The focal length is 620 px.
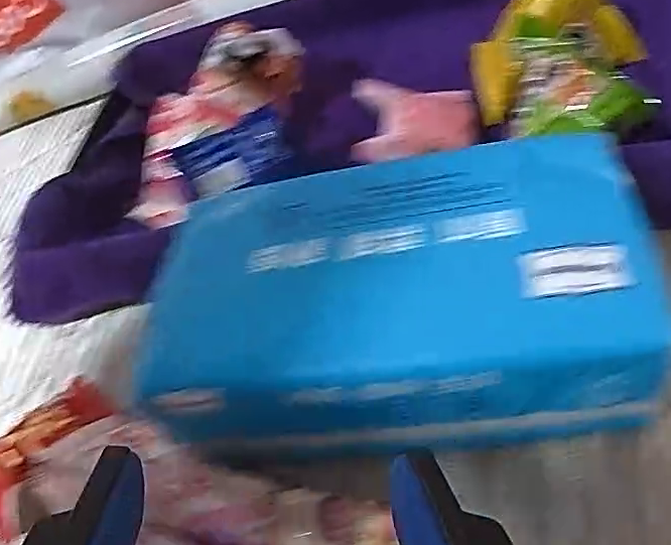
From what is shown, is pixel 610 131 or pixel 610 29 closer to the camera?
pixel 610 131

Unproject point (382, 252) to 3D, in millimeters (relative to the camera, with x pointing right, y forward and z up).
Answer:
(13, 178, 6)

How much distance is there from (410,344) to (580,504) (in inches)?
3.03

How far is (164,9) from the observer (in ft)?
1.45

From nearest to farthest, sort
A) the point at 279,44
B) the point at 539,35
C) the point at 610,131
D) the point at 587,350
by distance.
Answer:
1. the point at 587,350
2. the point at 610,131
3. the point at 539,35
4. the point at 279,44

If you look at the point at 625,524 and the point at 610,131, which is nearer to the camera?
the point at 625,524

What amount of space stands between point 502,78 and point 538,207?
0.454ft

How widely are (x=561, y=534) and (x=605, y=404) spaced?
41mm

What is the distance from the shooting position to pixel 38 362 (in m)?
0.28

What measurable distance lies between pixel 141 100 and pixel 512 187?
279 mm

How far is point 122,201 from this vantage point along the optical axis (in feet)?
1.08

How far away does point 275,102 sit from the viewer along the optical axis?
1.033ft

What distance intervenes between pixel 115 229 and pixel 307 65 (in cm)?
15.6

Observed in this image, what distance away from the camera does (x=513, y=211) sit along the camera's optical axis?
17.4 centimetres

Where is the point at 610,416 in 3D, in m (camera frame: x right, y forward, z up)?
(0.083, 0.168, -0.041)

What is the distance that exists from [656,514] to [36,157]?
0.45 m

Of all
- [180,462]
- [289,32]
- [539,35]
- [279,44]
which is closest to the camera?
[180,462]

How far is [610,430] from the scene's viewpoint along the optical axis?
17.7cm

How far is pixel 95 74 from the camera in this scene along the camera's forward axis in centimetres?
42.6

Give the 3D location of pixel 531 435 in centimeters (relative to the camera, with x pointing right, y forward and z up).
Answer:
(6.2, 18.1, -5.0)

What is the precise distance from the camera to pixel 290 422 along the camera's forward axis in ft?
0.58

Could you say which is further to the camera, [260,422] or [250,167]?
[250,167]

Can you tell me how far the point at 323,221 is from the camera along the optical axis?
7.58 inches
